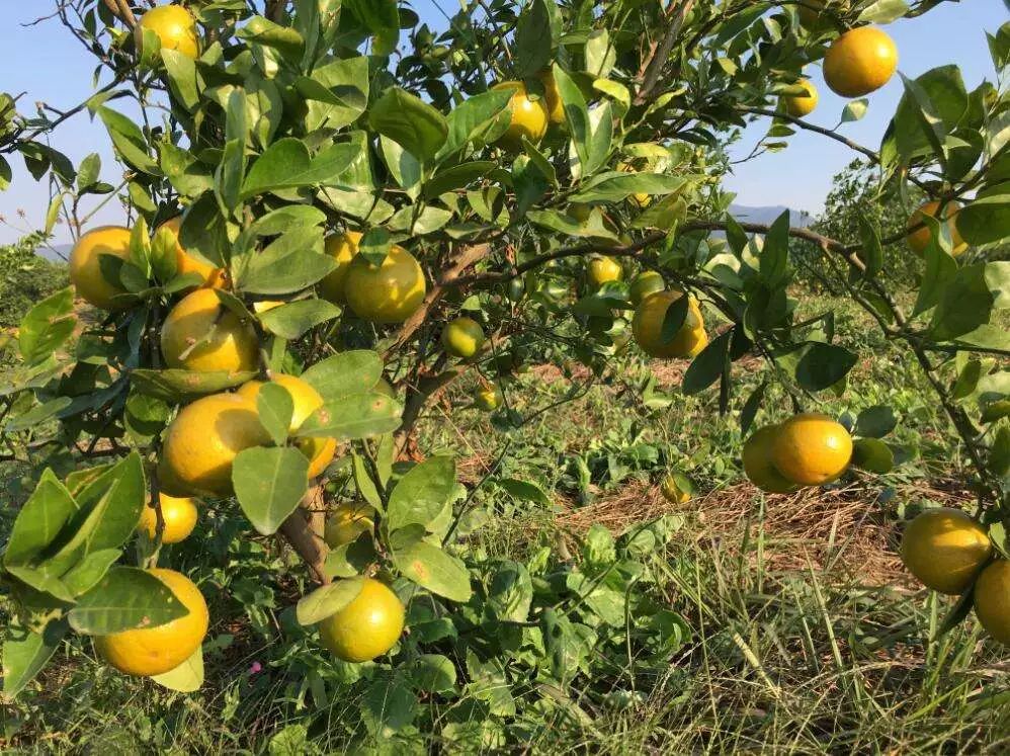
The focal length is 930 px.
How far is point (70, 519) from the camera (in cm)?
51.9
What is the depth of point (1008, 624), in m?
0.64
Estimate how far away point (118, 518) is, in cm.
51.5
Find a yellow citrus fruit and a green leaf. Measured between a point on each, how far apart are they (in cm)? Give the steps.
Yellow citrus fruit: pixel (160, 637), depth ~ 56.3 cm
Green leaf: pixel (184, 383), depth ~ 55.1 cm
Difference across the image ~ 15.4 cm
Depth difference = 56.3 - 55.1 = 1.2 cm
Straight-line distance = sqrt(difference across the image**2 + depth difference**2) = sqrt(15.4**2 + 1.2**2) = 15.4 cm
